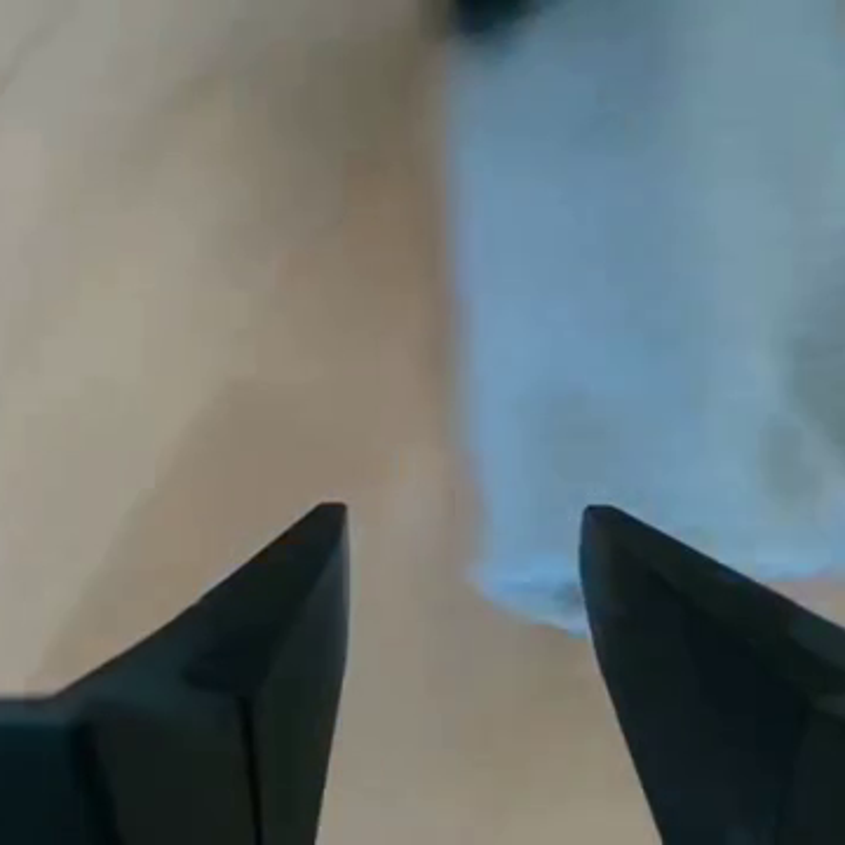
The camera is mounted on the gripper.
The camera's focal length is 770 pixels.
> how far left right up down to get on the towel at [733, 379]
right: 7.6 cm, up: 0.0 cm
> Would the gripper still be short of the towel at [733, 379] after advancing 12 cm in the direction it points? (yes/no)
no
